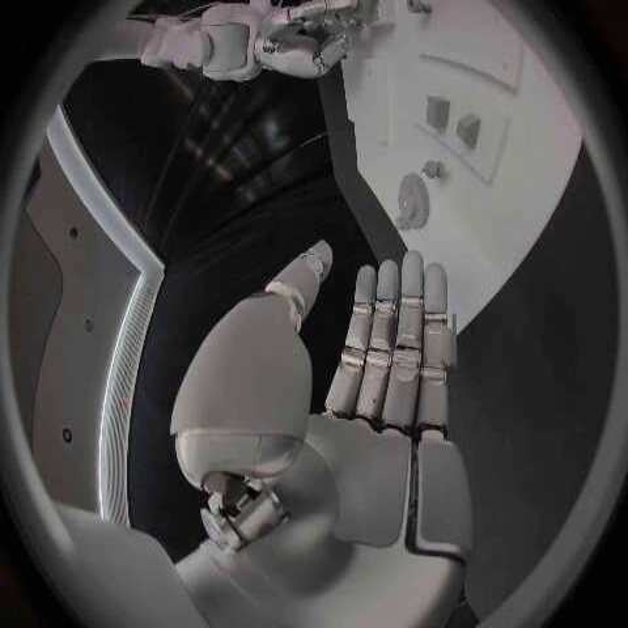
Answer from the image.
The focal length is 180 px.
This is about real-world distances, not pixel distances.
est. distance the spot at pixel <236, 226> to the spot at pixel <162, 251> ... 38.6 inches.
range to the spot at pixel <229, 276> ... 39.2 inches.
the spot at pixel <173, 220> observed depth ... 45.7 inches.
true distance the spot at pixel <383, 238> to the spot at pixel <173, 220> ... 65.8 inches.
the spot at pixel <436, 182> depth value ... 5.6 inches.
the spot at pixel <236, 226> range from camera ... 46.1 inches.
depth order the spot at pixel <383, 238> vs the spot at pixel <162, 251> - farther ... The spot at pixel <162, 251>.
